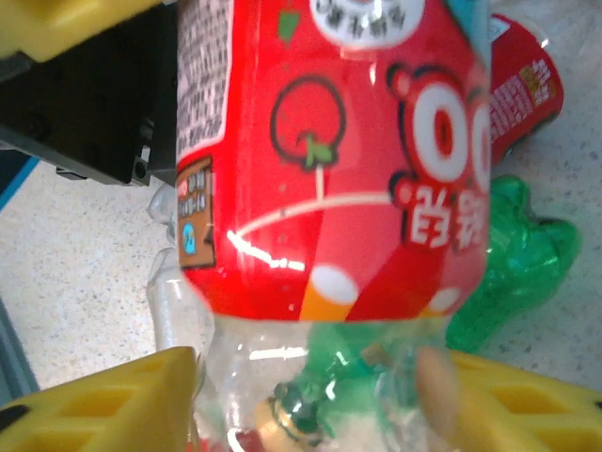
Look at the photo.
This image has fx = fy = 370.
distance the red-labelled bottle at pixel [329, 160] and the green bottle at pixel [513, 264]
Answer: Approximately 4.7 in
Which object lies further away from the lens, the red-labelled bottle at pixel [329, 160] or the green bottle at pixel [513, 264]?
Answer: The green bottle
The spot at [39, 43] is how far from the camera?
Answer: Approximately 2.4 in
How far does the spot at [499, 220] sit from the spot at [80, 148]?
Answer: Approximately 5.9 in
